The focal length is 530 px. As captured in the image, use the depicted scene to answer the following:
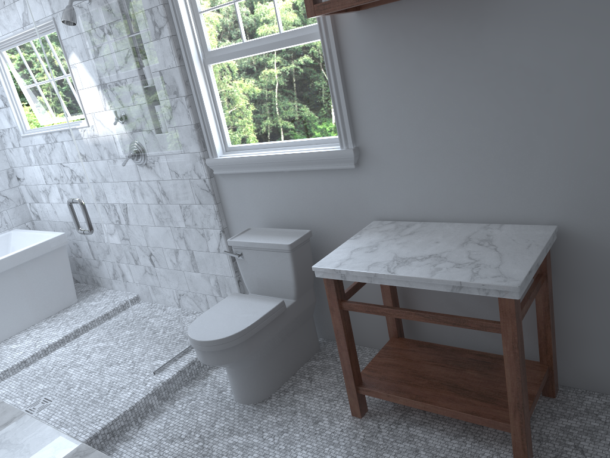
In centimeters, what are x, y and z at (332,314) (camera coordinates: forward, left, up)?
(225, -12, -36)

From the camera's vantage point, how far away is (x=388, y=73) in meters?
2.26

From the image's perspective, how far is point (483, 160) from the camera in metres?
2.16

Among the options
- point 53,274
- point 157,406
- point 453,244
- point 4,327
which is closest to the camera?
point 453,244

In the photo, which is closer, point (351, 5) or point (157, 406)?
point (351, 5)

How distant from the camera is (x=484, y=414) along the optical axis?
2026 millimetres

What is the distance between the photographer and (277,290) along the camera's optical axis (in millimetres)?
2798

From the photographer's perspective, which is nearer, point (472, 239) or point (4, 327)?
point (472, 239)

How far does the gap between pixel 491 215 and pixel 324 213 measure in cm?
87

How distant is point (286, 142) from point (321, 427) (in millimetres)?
1418

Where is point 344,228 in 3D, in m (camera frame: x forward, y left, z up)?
(2.72, -0.20, 0.00)

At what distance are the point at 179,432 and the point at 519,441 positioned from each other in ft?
5.07

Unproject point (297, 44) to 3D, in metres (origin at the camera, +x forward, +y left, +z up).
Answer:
(2.52, 0.04, 0.88)

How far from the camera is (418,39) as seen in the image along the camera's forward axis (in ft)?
7.00

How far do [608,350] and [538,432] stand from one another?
44 cm

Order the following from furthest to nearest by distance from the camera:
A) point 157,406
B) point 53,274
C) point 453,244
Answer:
1. point 53,274
2. point 157,406
3. point 453,244

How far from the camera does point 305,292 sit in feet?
9.22

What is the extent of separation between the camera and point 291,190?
2.83 m

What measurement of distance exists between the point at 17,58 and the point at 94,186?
1.92 meters

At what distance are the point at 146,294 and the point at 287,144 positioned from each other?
339cm

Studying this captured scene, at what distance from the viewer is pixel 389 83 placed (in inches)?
89.7

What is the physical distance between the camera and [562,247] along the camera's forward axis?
6.91 feet

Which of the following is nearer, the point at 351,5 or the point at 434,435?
the point at 351,5
